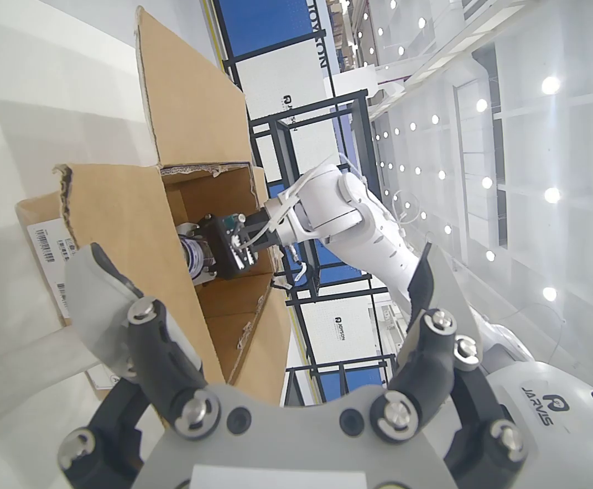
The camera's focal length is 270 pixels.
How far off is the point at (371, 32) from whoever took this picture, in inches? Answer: 209 inches
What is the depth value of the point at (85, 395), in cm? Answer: 27 centimeters
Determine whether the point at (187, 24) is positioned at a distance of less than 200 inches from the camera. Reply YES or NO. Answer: YES
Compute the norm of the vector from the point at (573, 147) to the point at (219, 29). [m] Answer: 4.70 meters
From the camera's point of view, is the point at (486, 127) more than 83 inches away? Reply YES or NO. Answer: YES
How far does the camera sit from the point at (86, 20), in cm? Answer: 112 centimeters
